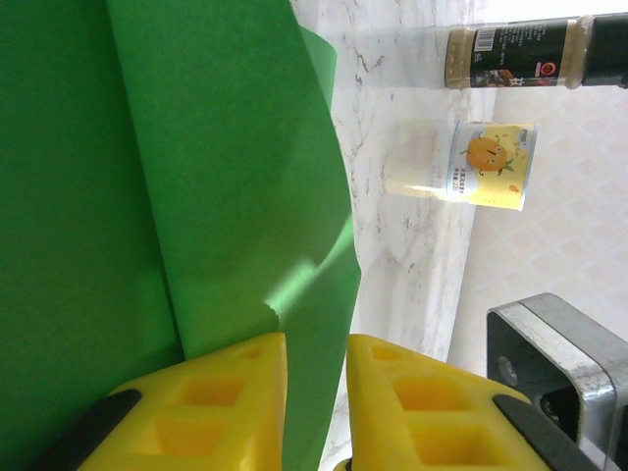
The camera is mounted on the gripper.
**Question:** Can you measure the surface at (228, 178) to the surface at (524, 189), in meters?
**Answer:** 0.300 meters.

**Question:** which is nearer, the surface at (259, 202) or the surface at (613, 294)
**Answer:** The surface at (259, 202).

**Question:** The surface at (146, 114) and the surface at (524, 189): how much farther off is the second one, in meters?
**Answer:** 0.247 meters.

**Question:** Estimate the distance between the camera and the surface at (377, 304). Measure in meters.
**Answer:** 0.202 meters.

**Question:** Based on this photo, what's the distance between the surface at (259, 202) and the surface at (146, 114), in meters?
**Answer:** 0.029 meters.

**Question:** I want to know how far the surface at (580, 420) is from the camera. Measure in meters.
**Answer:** 0.099 meters.

